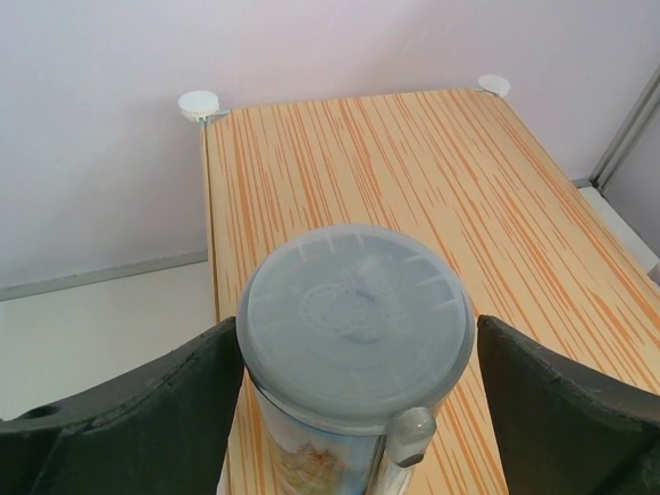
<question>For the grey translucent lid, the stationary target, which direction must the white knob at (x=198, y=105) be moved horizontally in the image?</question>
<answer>Right.</answer>
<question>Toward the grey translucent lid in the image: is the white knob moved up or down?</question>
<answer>Down.</answer>
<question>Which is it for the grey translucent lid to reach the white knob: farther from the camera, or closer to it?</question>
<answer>Farther.</answer>
